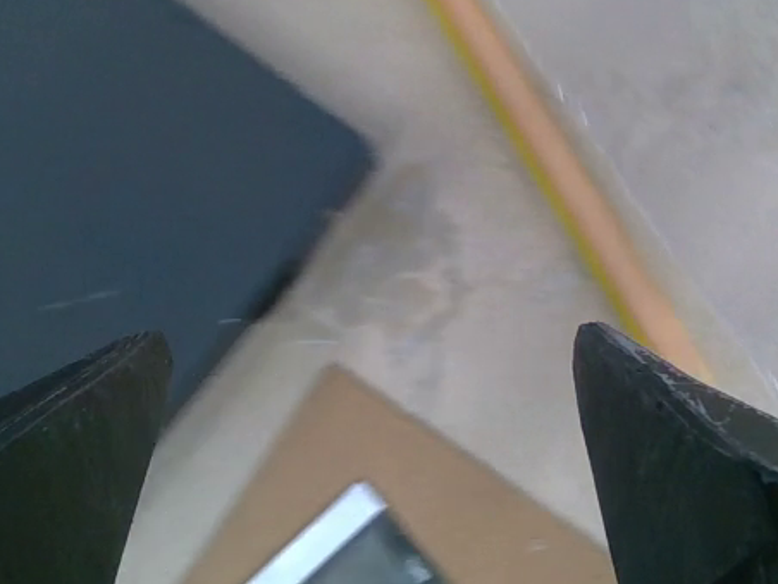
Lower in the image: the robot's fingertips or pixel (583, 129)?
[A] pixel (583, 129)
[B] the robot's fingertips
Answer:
[B]
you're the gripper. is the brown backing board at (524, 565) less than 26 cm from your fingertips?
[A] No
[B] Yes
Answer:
[B]
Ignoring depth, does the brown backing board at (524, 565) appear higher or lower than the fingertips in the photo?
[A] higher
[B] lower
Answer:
[B]
